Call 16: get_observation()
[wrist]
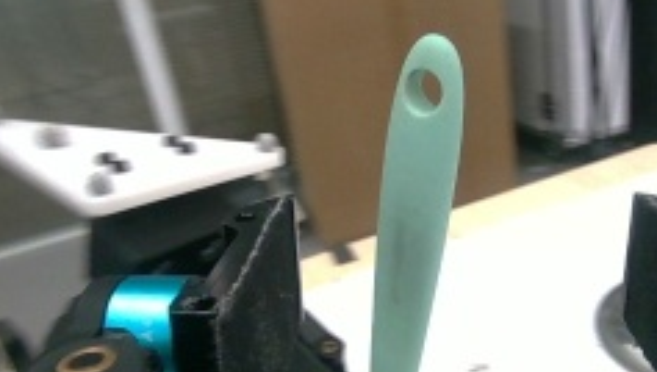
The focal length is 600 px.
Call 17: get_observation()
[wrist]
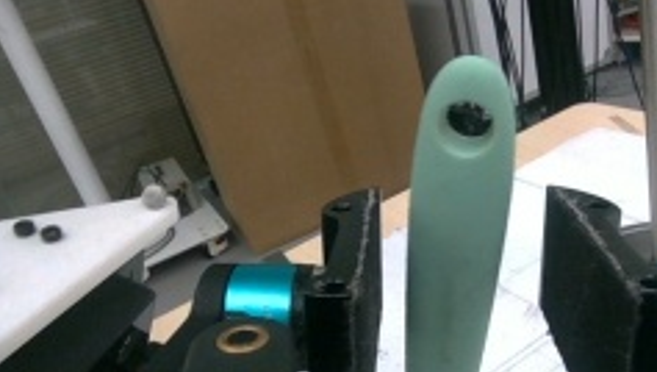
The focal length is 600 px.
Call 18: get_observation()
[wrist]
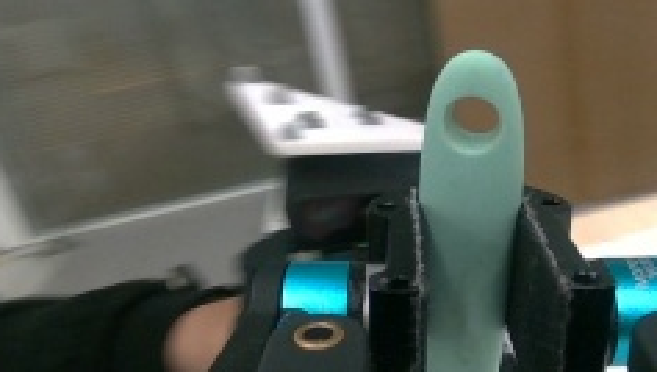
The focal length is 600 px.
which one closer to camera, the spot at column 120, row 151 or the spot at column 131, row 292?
the spot at column 131, row 292
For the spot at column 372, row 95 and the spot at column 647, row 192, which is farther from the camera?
the spot at column 372, row 95
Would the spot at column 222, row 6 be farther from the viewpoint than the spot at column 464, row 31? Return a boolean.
true
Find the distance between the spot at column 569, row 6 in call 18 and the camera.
approximately 169cm
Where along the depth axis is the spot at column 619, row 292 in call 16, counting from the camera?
approximately 43cm
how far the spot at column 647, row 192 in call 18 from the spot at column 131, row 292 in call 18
approximately 191cm
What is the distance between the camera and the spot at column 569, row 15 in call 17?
approximately 136cm
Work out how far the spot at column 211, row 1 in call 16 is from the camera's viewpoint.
approximately 247cm
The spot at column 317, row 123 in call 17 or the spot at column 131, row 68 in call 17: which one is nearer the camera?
the spot at column 317, row 123 in call 17
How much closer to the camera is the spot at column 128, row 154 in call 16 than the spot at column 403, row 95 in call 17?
178cm
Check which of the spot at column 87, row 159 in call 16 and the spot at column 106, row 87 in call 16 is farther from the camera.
the spot at column 106, row 87 in call 16
